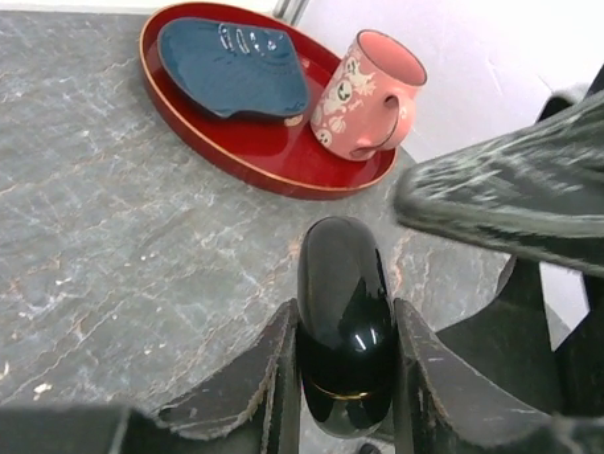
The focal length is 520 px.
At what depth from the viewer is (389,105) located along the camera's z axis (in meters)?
0.52

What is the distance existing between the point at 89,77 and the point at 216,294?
250mm

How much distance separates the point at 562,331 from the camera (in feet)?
1.89

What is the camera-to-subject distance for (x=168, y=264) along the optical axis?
0.41 m

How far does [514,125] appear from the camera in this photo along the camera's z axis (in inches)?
24.29

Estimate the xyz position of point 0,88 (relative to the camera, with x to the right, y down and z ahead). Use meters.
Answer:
(-0.244, -0.112, 0.452)

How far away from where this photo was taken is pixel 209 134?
516mm

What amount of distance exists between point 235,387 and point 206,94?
46.5 centimetres

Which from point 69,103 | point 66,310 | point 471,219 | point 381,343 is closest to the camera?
point 471,219

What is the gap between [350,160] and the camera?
594mm

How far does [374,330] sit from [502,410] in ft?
0.12

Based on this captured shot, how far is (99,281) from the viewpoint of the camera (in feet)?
1.23

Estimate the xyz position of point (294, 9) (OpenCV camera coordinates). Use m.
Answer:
(-0.010, -0.322, 0.789)

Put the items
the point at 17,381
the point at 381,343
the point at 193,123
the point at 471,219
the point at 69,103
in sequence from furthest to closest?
the point at 193,123, the point at 69,103, the point at 17,381, the point at 381,343, the point at 471,219

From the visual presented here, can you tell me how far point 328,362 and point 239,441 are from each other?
1.97 inches

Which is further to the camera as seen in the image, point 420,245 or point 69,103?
point 420,245

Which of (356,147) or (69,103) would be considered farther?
(356,147)

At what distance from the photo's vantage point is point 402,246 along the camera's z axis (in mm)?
547

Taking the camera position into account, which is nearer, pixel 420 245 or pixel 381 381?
pixel 381 381

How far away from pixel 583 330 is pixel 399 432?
0.308 feet

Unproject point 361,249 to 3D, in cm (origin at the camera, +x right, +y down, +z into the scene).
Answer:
(1.4, 0.5, 12.4)

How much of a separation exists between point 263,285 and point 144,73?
23.3cm

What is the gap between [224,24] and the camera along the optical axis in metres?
0.61
